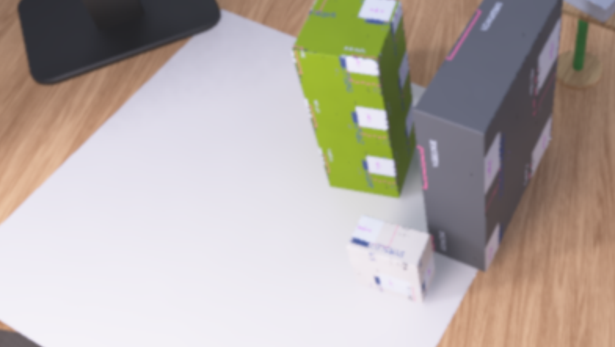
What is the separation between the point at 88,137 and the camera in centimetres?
89.1

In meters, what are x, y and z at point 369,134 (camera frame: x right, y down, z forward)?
(0.055, -0.034, 0.694)

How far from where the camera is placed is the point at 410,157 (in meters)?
0.785

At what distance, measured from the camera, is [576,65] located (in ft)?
2.633

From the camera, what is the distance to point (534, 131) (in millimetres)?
689

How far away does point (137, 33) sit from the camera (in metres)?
0.957

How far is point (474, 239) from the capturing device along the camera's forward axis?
0.668 m

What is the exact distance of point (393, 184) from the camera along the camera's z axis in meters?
0.751

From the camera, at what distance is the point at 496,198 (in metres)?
0.643

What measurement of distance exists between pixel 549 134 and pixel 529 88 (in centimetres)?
16.6

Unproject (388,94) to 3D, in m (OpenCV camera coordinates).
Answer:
(0.069, -0.066, 0.660)

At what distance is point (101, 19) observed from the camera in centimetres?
95.9

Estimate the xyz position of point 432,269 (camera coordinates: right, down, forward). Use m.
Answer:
(0.112, 0.086, 0.703)
